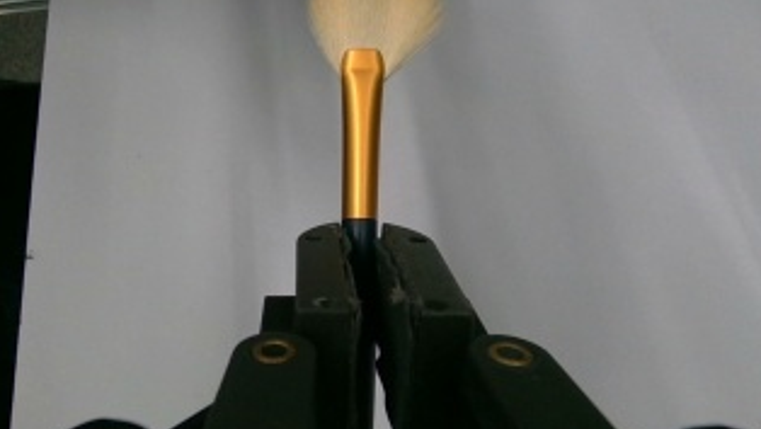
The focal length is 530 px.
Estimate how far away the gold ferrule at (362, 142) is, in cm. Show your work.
True size ~ 2.8 cm
Endpoints: (362, 49), (362, 219)
Apparent size = 219 - 49 = 170 px
Depth = focal length * true size / apparent size = 530 * 2.8 / 170 = 8.7 cm
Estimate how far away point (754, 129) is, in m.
0.21
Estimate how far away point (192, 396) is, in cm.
17.9
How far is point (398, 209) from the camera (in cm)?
20.3
